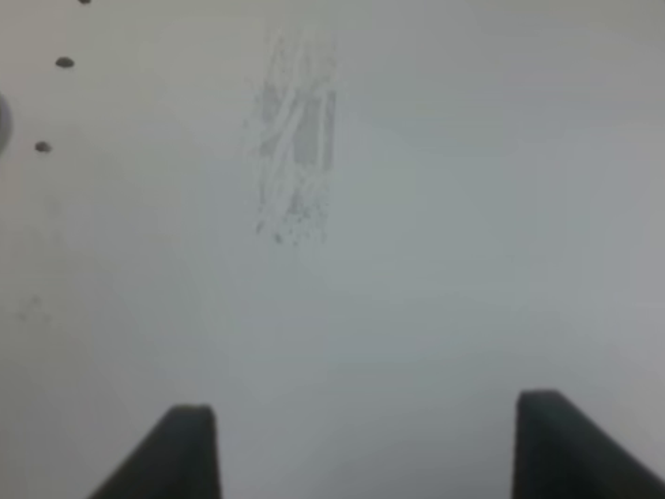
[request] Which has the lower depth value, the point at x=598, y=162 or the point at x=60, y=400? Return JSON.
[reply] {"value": "point at x=60, y=400"}
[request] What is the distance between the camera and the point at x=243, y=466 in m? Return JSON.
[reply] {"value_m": 0.239}
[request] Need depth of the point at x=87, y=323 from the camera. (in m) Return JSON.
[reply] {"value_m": 0.261}
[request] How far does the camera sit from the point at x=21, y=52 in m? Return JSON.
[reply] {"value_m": 0.328}
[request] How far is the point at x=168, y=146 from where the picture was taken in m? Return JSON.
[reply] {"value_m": 0.308}
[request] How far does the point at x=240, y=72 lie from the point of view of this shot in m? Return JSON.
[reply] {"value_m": 0.335}
